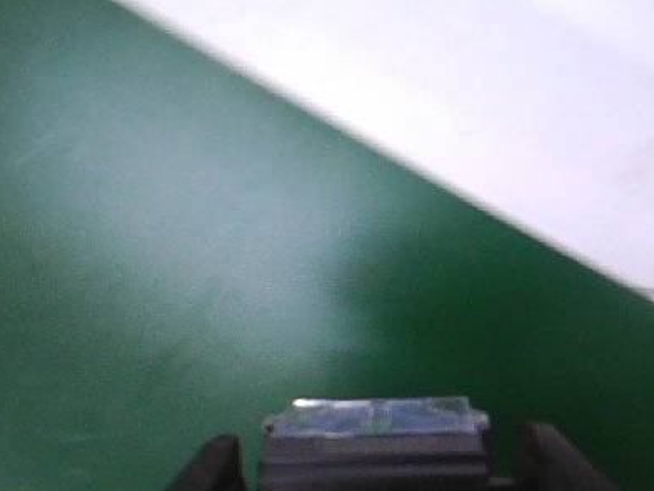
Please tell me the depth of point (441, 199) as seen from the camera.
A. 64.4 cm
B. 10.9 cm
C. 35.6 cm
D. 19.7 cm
D
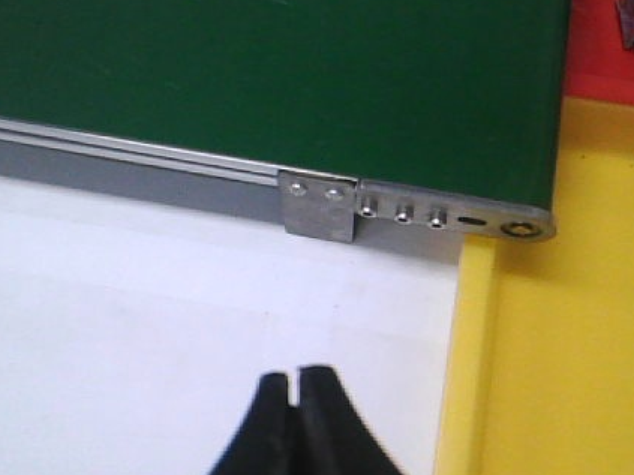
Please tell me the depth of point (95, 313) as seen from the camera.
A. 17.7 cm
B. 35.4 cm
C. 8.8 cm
B
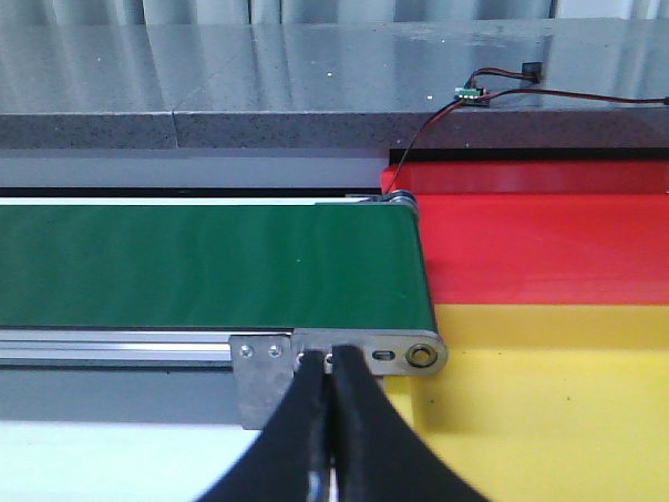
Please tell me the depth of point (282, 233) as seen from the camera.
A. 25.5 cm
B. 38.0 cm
B
